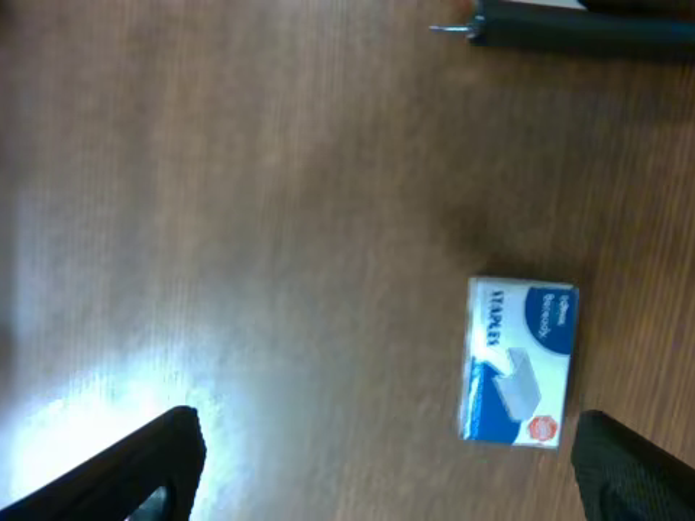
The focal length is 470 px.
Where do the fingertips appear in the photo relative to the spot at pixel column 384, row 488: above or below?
above
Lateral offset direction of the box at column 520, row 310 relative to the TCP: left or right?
right
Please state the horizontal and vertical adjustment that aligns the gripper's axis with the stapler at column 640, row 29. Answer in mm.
right: 72 mm, up: 75 mm
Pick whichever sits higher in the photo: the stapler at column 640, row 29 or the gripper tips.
the stapler at column 640, row 29
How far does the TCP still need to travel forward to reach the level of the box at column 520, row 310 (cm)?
5.2 cm
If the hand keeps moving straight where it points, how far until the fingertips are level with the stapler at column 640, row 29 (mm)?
78 mm
